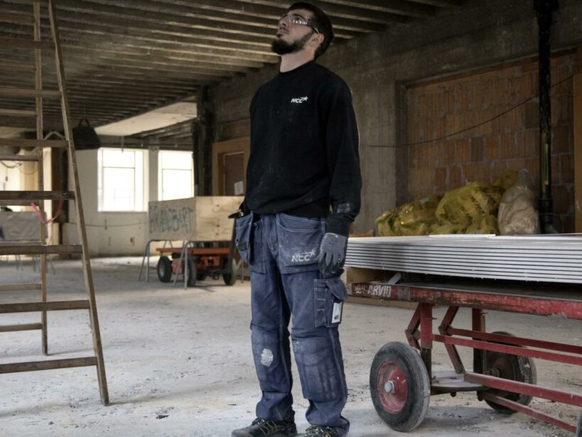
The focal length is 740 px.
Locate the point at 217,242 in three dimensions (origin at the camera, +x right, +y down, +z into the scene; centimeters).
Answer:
(-126, 41, 1270)

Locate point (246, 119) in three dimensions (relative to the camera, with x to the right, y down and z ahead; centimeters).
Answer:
(-74, -166, 1244)

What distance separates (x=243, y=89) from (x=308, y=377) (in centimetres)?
994

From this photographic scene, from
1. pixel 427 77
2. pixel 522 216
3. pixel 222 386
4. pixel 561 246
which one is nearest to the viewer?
pixel 561 246

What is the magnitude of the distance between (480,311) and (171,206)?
24.3 ft

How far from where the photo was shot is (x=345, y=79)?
9.90 metres

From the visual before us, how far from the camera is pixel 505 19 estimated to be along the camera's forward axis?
7779 millimetres

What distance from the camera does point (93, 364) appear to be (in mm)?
3653

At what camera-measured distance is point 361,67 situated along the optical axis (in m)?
9.73

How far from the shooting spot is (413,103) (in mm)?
9178

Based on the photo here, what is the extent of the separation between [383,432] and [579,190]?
15.7ft

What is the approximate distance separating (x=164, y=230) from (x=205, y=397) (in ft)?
22.3

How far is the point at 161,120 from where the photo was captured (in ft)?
57.4

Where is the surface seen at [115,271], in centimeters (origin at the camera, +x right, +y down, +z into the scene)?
(-321, 97, 1366)

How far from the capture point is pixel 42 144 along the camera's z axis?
12.0 feet

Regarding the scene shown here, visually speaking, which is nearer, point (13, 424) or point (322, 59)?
point (13, 424)

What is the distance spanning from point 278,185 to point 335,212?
0.85ft

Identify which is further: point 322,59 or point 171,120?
point 171,120

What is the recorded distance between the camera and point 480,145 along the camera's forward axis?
321 inches

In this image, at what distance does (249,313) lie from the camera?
7.06m

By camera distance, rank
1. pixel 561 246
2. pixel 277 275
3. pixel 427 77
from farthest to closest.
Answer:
pixel 427 77 → pixel 277 275 → pixel 561 246

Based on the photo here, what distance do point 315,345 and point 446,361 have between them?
6.25 ft
